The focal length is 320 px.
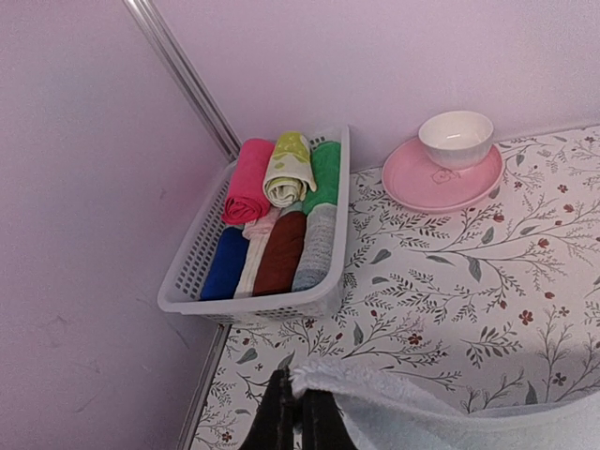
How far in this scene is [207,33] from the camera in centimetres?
46.3

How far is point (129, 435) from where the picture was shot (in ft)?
1.06

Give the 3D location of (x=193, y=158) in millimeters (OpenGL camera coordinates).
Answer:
(-184, 109, -542)

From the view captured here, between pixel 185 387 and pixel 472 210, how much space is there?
1.648 ft

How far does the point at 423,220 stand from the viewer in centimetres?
43.4

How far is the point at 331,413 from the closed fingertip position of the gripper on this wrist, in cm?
2.9

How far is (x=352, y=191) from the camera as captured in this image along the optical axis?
1.813ft

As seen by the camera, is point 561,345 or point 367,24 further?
point 367,24

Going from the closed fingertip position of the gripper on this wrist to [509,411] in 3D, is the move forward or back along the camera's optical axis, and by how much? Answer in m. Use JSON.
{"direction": "forward", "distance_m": 0.121}

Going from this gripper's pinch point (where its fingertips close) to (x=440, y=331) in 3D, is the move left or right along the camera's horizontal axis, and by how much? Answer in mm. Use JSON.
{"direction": "right", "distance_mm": 156}

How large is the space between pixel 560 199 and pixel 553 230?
0.195 ft

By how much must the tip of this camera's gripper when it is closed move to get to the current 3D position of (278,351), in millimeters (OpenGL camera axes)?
(-24, -116, -294)

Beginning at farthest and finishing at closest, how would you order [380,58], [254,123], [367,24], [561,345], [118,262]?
1. [254,123]
2. [380,58]
3. [367,24]
4. [118,262]
5. [561,345]

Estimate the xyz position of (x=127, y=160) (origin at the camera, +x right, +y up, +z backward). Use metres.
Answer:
(-0.245, 0.086, -0.412)

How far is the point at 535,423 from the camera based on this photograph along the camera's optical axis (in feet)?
0.64

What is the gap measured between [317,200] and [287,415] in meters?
0.38

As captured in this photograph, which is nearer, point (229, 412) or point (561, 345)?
point (561, 345)

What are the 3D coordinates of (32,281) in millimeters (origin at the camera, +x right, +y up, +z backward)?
(-292, -68, -265)

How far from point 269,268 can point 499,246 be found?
29.4 centimetres

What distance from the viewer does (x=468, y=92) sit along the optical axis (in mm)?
442

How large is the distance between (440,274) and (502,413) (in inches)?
7.30

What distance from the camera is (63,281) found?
11.88 inches

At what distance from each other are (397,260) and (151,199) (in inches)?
14.28

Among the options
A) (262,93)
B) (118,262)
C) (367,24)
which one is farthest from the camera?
(262,93)

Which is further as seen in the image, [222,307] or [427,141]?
[427,141]

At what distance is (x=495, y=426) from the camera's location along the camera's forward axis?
217mm

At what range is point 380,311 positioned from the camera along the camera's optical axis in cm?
36.5
